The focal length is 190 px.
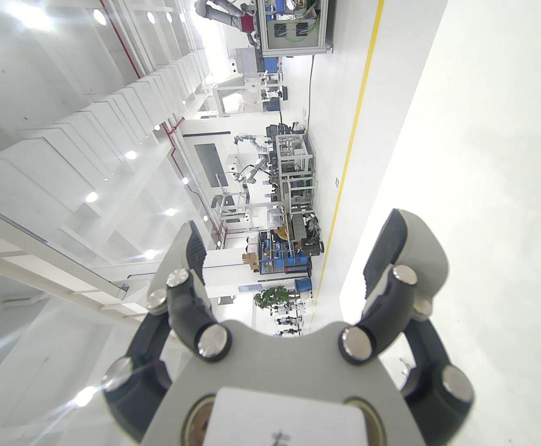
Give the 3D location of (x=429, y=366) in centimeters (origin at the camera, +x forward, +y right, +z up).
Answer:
(6.4, 4.9, -5.4)

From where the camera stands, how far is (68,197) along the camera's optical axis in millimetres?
3289

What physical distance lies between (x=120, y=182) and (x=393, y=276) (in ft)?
19.740

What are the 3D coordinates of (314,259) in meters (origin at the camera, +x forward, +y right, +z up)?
(5.141, 0.751, -1.376)

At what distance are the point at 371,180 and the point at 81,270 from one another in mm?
5315

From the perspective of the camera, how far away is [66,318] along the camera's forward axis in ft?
12.117

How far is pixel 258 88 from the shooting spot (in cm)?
611.9

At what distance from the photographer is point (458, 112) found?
23.2cm

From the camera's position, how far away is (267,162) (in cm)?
419.9

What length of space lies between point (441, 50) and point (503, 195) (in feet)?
0.659

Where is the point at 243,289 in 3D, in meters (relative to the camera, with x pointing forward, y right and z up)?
(5.805, -1.332, -2.491)

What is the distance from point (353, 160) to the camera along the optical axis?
2185mm

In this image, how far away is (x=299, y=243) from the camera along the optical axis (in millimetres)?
4598

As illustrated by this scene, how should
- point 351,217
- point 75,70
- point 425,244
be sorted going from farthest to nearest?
point 75,70, point 351,217, point 425,244

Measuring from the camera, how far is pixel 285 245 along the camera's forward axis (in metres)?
5.488

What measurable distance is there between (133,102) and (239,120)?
9.474 ft

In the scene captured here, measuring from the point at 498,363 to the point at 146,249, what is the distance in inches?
261.88

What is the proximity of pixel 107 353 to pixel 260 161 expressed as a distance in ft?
18.438

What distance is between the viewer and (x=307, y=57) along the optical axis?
368.7 centimetres

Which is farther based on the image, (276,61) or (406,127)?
(276,61)

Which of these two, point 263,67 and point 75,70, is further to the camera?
point 263,67

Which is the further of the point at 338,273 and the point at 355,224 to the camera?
the point at 338,273

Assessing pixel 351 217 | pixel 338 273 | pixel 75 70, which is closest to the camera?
pixel 351 217
